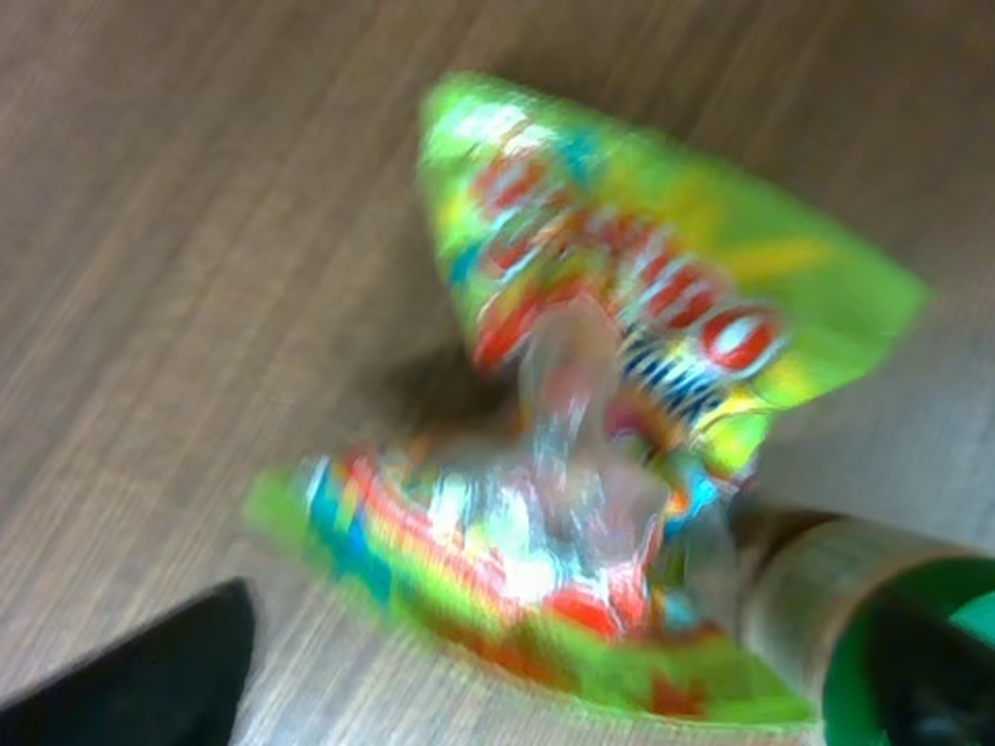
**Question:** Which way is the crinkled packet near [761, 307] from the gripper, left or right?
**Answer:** right

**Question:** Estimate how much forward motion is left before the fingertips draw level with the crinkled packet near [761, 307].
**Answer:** 4 inches

